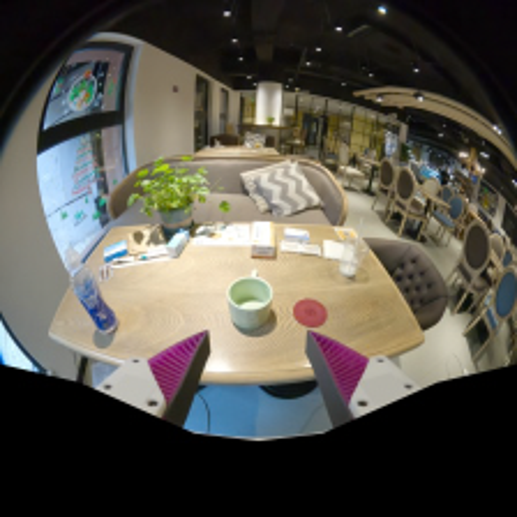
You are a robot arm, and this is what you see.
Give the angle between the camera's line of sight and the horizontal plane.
39°

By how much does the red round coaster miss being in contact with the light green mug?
62 mm

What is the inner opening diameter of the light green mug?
93 mm

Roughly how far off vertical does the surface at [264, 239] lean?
89°

